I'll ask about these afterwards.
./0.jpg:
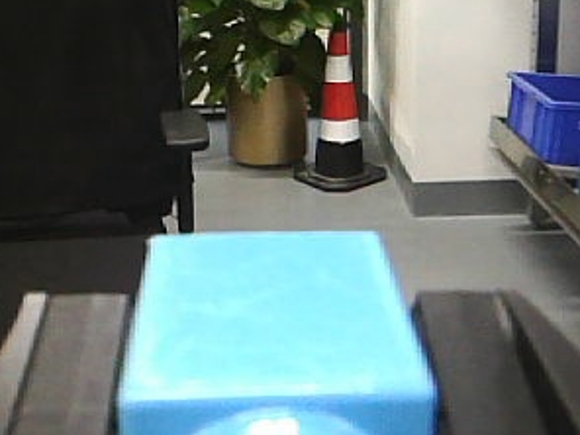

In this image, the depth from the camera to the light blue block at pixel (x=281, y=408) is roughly 0.09 m.
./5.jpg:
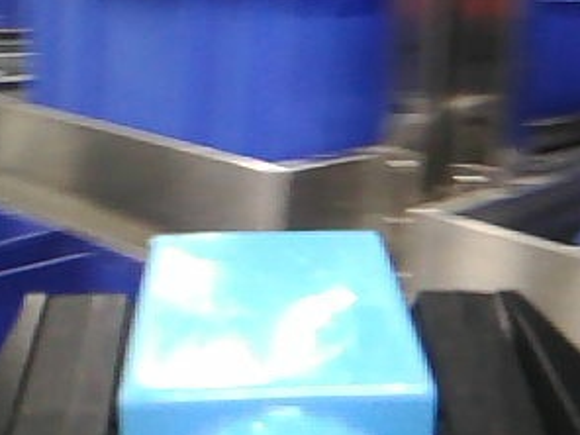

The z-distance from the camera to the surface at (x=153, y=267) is 0.12 m.
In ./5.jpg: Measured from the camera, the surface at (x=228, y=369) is 0.10 m away.
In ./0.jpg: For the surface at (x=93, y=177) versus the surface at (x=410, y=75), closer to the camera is the surface at (x=93, y=177).
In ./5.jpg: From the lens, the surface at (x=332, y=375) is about 0.10 m away.
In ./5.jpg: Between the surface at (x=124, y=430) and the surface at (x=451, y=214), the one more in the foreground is the surface at (x=124, y=430).
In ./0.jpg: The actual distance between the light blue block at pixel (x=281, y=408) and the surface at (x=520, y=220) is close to 2.76 m.
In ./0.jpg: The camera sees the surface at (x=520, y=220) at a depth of 2.77 m.
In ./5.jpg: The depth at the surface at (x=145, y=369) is 0.10 m.
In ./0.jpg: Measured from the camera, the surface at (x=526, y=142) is 2.36 m away.
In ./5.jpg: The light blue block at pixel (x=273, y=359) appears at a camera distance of 0.10 m.
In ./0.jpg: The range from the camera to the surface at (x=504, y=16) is 2.58 m.
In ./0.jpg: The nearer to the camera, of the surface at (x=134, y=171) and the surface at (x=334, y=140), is the surface at (x=134, y=171).
